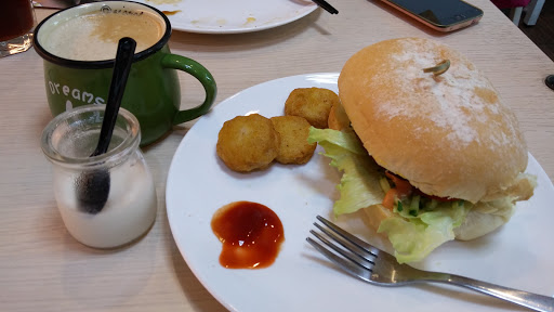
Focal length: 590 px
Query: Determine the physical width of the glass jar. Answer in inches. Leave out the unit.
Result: 2.0
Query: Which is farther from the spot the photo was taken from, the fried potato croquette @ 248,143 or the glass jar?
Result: fried potato croquette
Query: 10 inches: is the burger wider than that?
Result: No.
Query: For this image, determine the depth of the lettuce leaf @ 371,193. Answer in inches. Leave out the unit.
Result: 13.8
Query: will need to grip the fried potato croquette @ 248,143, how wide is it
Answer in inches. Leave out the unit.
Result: 1.5
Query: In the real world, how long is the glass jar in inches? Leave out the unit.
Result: 3.0
